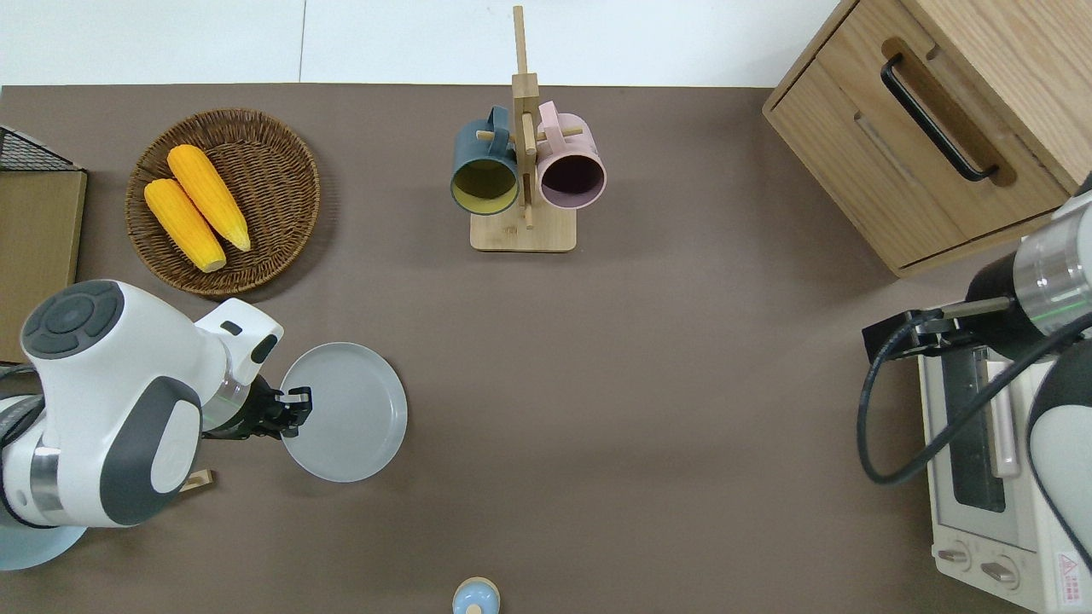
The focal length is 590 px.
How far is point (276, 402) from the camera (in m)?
0.640
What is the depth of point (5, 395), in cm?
45.6
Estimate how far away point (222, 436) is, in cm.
60.3
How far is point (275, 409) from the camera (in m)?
0.648
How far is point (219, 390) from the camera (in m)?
0.530
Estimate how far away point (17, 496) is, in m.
0.407
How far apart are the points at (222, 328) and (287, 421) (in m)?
0.171
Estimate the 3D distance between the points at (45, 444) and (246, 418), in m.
0.193
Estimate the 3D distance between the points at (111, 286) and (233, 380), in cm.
14.1
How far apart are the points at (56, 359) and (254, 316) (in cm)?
18.8
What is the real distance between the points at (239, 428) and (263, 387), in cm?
4.6
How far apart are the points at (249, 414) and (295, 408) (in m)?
0.073
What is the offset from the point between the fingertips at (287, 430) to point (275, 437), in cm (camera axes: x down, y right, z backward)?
0.6, -0.7, 1.7
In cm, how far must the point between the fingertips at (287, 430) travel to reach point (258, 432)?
5.5
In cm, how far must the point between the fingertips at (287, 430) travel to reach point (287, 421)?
5.7
